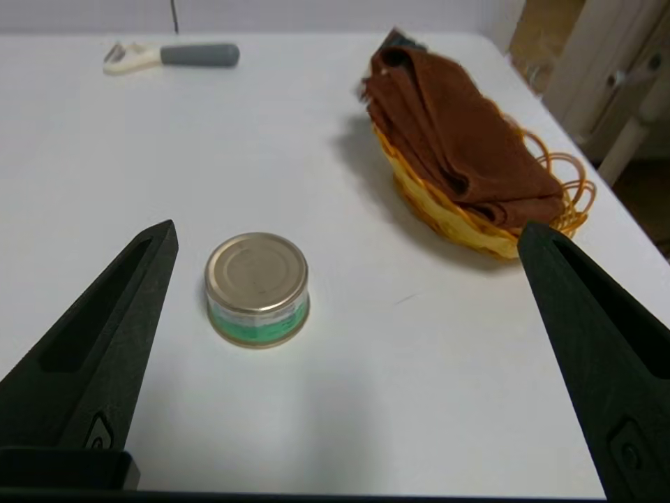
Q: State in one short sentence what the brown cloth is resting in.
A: The brown cloth is in the yellow woven basket.
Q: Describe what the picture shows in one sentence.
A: A gripper is over a white surface that holds a small tin can, a yellow basket with a brown cloth in it, and a peeler-like tool with a grey handle.
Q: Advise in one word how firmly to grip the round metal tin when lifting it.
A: Firmly
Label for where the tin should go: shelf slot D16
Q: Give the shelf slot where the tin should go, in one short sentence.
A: The tin should go in shelf slot D16.
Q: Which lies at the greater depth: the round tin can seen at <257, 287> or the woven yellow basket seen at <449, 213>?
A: woven yellow basket
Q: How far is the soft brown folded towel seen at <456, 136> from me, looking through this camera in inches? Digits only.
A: 12.0
